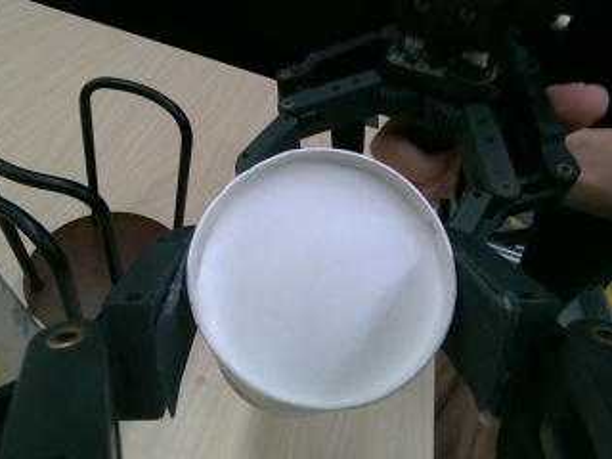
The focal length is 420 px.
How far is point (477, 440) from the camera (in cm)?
33.0
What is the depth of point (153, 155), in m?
0.388
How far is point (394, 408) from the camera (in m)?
0.267
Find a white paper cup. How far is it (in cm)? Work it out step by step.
Position in the image: (320, 262)
Opposite edges: (264, 163), (381, 398)
Apparent size = sqrt((381 - 264)^2 + (398 - 163)^2) = 263 px
Physical size: about 5.1 cm
Distance = focal length * physical size / apparent size = 420 * 5.1 / 263 = 8.1 cm
